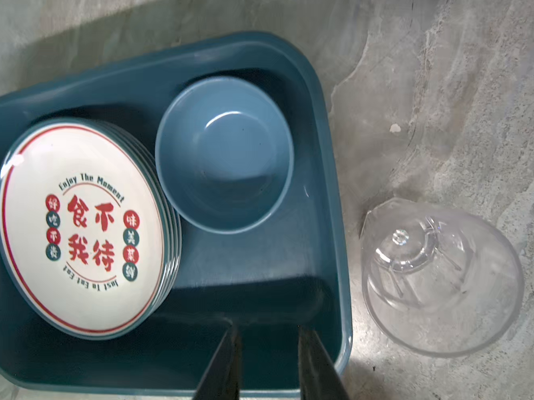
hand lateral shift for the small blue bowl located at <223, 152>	Left by 0.039 m.
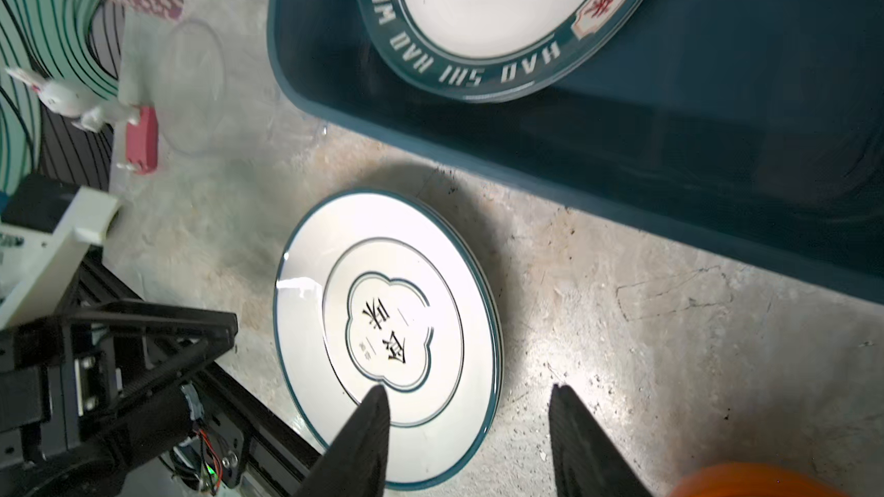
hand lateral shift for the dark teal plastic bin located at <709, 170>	Right by 0.126 m.
